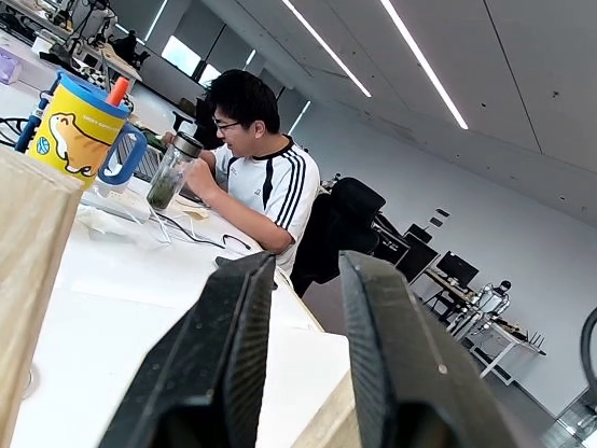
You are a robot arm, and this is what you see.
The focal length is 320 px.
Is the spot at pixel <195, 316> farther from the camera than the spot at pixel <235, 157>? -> no
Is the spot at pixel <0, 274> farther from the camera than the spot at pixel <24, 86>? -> no
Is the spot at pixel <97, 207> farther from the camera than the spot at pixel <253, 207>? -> no
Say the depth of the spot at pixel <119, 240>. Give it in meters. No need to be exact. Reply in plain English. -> I'd say 0.55 m.
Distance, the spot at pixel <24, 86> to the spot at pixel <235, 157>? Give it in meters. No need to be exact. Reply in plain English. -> I get 0.63 m.
